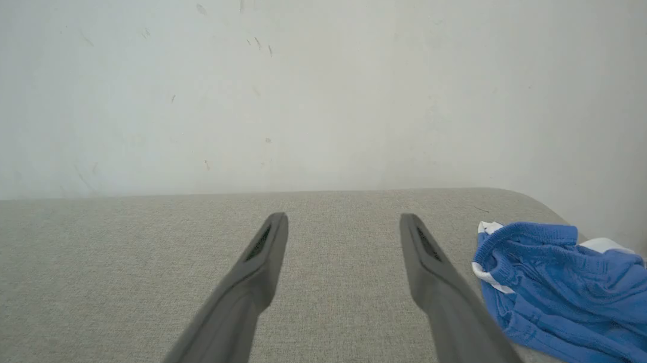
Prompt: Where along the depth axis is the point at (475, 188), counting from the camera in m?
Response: 0.456 m

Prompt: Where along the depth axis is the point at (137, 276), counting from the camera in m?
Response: 0.286 m

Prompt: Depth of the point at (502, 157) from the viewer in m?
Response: 0.539 m

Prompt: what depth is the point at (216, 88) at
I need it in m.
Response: 0.511 m

